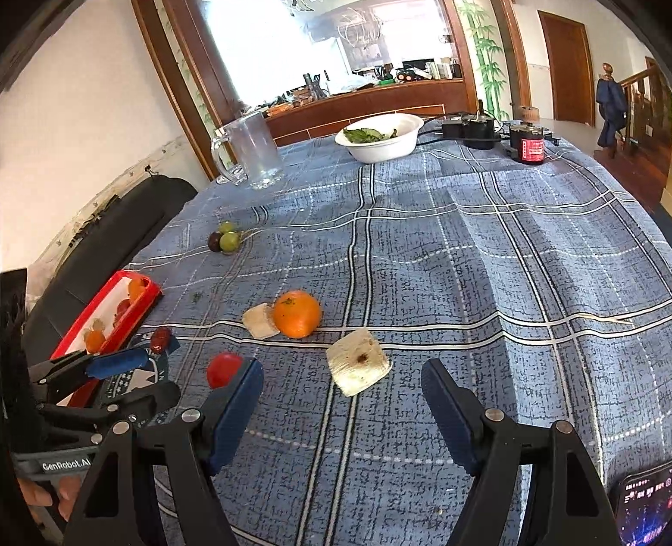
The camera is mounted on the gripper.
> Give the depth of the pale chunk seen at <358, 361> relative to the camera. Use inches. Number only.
5.2
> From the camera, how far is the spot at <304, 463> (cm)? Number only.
12.3
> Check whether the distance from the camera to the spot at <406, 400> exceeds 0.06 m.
yep
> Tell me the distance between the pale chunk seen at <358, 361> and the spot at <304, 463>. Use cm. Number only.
7.1
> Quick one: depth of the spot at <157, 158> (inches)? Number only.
51.1
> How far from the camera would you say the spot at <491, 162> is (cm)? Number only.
32.5
